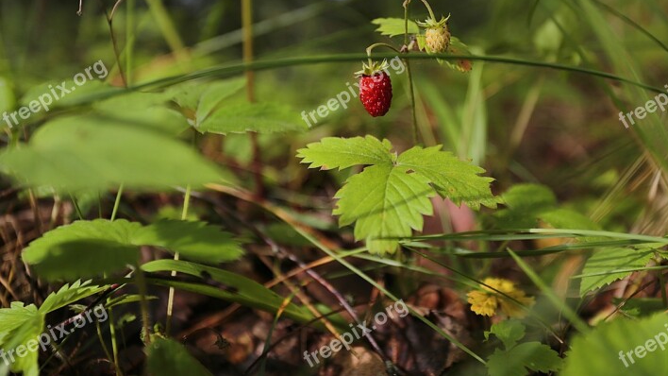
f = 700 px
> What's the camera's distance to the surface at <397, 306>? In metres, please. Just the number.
0.226
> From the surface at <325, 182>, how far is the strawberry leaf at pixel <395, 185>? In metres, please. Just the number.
0.122
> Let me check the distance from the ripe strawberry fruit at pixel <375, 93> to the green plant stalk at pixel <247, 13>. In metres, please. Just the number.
0.100
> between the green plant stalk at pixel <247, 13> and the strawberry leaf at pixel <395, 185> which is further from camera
green plant stalk
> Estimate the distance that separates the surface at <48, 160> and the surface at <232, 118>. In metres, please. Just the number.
0.086
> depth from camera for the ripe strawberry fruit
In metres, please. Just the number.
0.211
